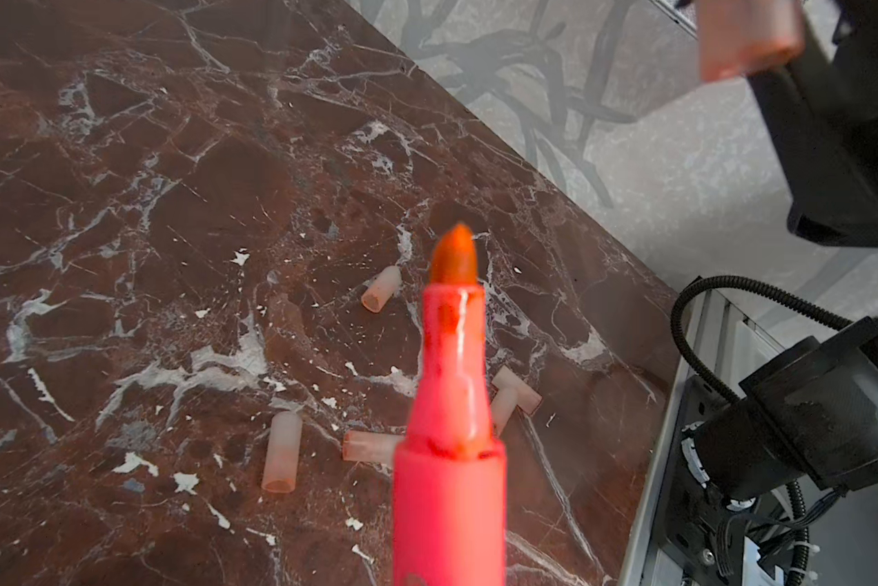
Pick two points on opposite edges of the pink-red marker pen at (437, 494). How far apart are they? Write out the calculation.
Actual size ≈ 1.4 cm
Edge pixels: (394, 494), (504, 495)
Size in the image = √((504 − 394)² + (495 − 494)²) = 110 px
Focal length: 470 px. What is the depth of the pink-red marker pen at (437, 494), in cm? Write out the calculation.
Depth = focal length × actual size / size in the image = 470 × 1.4 / 110 = 6.0 cm
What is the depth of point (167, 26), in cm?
40.7
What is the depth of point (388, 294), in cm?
33.3
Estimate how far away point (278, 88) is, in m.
0.431
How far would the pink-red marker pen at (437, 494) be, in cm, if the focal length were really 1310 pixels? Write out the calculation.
Depth = focal length × actual size / size in the image = 1310 × 1.4 / 110 = 16.7 cm
